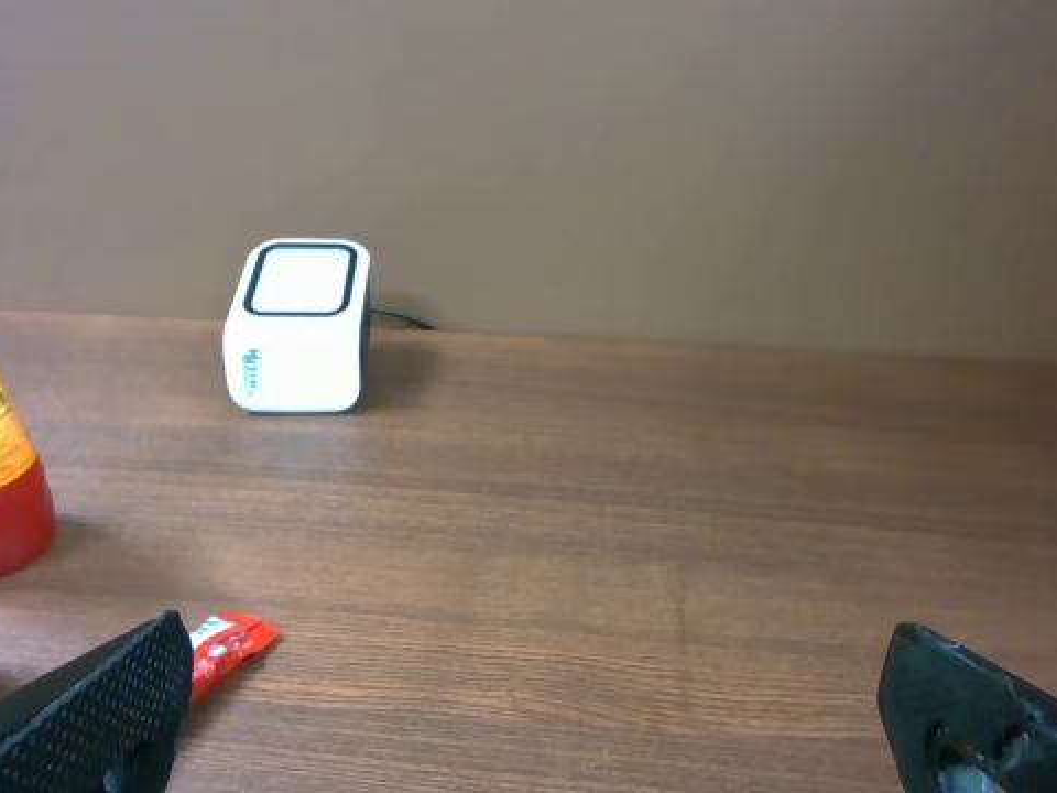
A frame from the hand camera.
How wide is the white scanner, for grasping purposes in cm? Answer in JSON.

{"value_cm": 9.5}

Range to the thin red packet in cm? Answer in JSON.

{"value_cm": 30.6}

